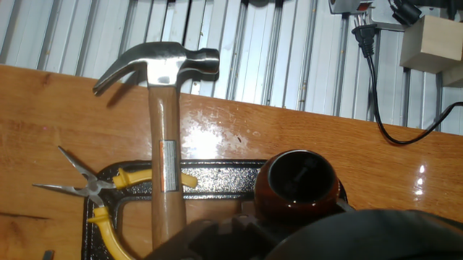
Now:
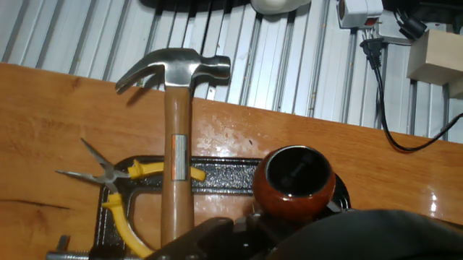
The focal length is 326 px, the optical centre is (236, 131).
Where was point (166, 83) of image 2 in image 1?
[150, 82]
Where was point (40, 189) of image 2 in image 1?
[14, 198]
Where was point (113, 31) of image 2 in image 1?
[84, 19]
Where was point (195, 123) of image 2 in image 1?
[180, 121]
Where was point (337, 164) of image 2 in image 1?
[329, 159]
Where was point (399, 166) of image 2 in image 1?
[392, 159]
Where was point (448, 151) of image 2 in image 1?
[441, 142]
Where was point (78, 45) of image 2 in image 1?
[45, 37]
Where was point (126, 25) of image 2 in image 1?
[99, 12]
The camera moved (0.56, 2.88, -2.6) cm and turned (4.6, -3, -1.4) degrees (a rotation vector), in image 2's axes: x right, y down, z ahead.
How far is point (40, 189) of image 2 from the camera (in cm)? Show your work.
In image 1: (14, 198)
Lens distortion: small
With the camera's turn undone = (14, 198) rotated by (-4.6, 3, 1.4) degrees = (32, 218)
Shift in y = 218 − 189 = 29 px
Pixels from centre = 218 − 131 = 87 px
Depth = (focal length × move down − pixels from centre × move ahead) / shift = (326 × 2.88 − 87 × (-2.6)) / 29 = (938.88 − (-226.2)) / 29 = 1165.08 / 29 = 40.2 cm
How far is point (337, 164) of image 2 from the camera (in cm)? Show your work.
In image 1: (329, 159)
Lens distortion: small
With the camera's turn undone = (329, 159) rotated by (-4.6, 3, 1.4) degrees = (348, 189)
Shift in y = 189 − 164 = 25 px
Pixels from centre = 189 − 131 = 58 px
Depth = (focal length × move down − pixels from centre × move ahead) / shift = (326 × 2.88 − 58 × (-2.6)) / 25 = (938.88 − (-150.8)) / 25 = 1089.68 / 25 = 43.6 cm
